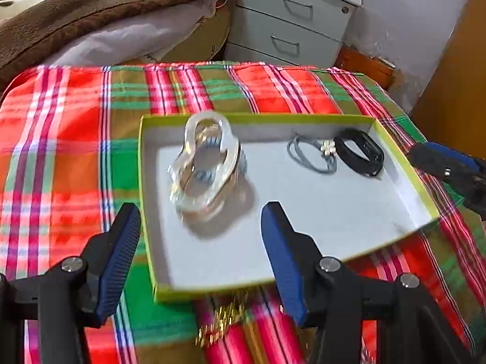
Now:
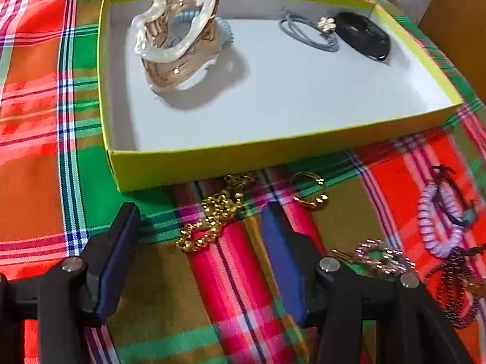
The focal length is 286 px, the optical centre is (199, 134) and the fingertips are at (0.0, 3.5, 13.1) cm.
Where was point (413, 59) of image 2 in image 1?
[402, 174]
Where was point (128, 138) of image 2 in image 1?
[162, 263]
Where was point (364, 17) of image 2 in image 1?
[363, 132]
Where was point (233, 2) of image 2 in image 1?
[250, 129]
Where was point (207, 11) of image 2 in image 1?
[230, 164]
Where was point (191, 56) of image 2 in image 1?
[214, 202]
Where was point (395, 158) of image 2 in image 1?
[370, 271]
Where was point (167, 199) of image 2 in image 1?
[190, 308]
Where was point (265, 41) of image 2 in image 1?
[274, 168]
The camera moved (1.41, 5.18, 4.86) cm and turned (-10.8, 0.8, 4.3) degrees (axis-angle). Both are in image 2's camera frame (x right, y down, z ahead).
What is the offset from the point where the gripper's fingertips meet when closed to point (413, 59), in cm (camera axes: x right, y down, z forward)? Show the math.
In image 1: (402, 174)
Lens distortion: too large to triangulate
Depth ≈ 21.7 cm
Right of the camera ≈ 21.2 cm
Down from the camera ≈ -7.5 cm
From the fingertips = (right, down, depth) − fingertips = (21.2, -7.5, 21.7) − (0.0, 3.5, 13.1) = (21.2, -11.0, 8.6) cm
Between the fingers? no
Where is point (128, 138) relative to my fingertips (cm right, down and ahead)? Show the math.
In image 1: (162, 263)
Lens distortion: too large to triangulate
Depth ≈ 14.8 cm
Right of the camera = (x − centre x) × depth ÷ focal length = (128 − 199) × 14.8 ÷ 286 = -3.7 cm
Down from the camera = (y − centre y) × depth ÷ focal length = (138 − 134) × 14.8 ÷ 286 = 0.2 cm
From the fingertips = (right, down, depth) − fingertips = (-3.7, 0.2, 14.8) − (0.0, 3.5, 13.1) = (-3.7, -3.3, 1.7) cm
Between the fingers? no
